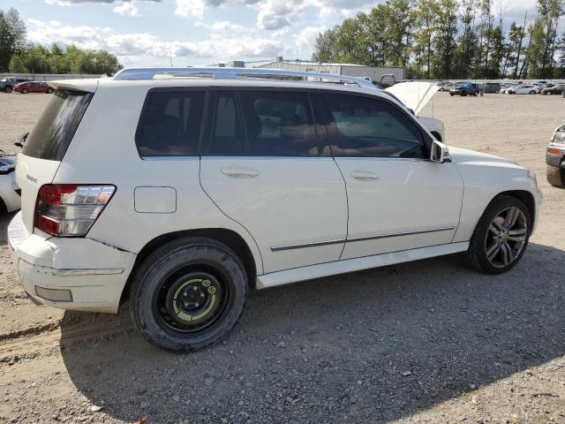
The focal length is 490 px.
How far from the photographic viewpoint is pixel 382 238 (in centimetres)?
392

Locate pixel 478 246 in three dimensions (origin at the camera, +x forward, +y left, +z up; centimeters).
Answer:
(454, -183, -32)

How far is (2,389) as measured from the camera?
2.97 m

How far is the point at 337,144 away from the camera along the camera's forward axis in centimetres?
372

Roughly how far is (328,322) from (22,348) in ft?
7.32

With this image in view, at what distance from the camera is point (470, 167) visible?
4.38 m

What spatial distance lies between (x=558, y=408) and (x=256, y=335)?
6.52ft

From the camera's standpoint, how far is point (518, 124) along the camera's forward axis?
2125cm

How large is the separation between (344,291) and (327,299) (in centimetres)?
24

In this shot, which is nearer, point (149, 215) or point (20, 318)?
point (149, 215)

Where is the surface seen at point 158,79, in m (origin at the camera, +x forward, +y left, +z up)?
(3.28, 0.84, 0.90)

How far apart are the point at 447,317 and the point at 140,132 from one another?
8.94ft

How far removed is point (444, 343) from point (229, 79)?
2.45 metres

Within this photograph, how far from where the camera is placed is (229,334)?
361 centimetres

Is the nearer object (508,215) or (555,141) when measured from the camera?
(508,215)

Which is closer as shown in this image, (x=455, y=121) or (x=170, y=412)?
(x=170, y=412)

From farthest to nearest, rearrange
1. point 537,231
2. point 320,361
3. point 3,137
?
point 3,137
point 537,231
point 320,361

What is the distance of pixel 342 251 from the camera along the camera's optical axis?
3.78m

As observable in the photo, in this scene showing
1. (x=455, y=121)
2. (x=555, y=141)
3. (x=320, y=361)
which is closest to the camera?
(x=320, y=361)

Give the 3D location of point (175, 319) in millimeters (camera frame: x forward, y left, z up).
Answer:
(3283, 725, -725)

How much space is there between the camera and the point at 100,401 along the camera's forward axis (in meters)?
2.88

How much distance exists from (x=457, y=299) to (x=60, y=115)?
11.3 feet

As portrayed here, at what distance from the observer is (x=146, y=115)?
10.3 ft
